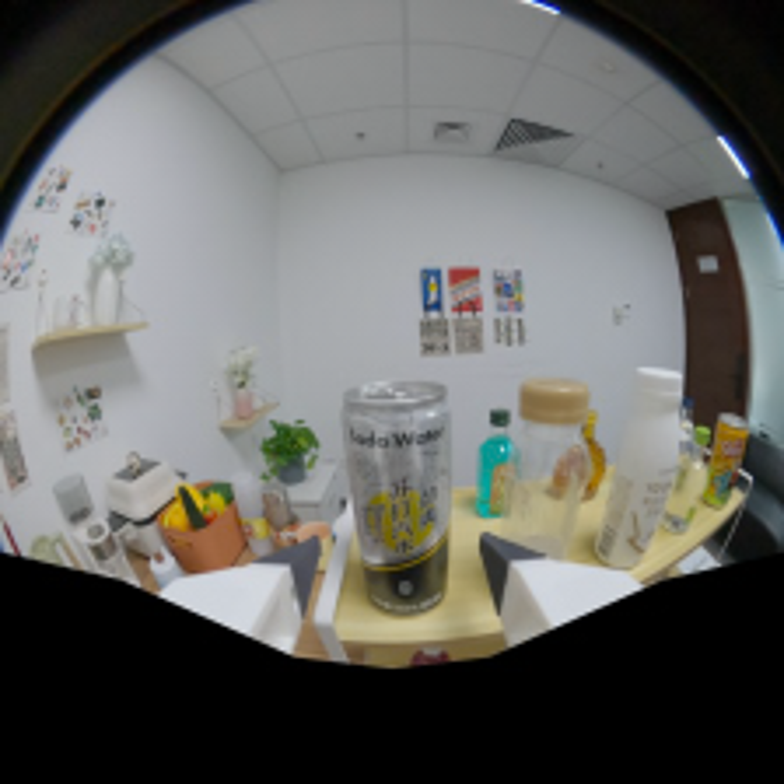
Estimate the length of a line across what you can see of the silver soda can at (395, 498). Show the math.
Actual span ≈ 4.6 cm
Edge pixels: (355, 498), (449, 498)
Span in the image = 449 - 355 = 94 px
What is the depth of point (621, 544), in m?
0.150
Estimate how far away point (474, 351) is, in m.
1.918
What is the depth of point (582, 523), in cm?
22.3
